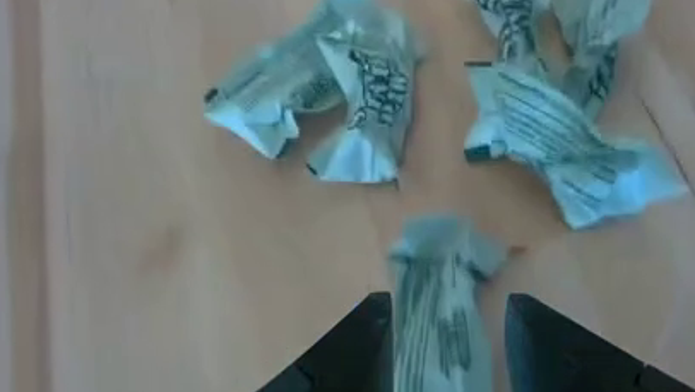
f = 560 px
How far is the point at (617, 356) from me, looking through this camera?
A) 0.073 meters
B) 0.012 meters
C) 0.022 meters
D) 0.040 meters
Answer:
A) 0.073 meters
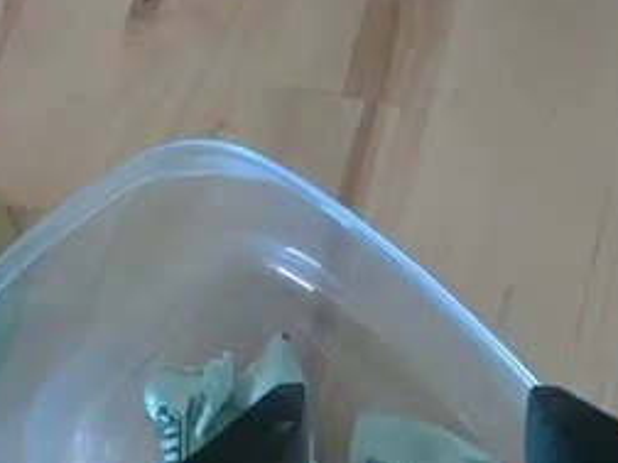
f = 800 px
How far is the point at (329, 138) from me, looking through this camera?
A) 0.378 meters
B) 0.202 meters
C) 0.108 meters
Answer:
B) 0.202 meters
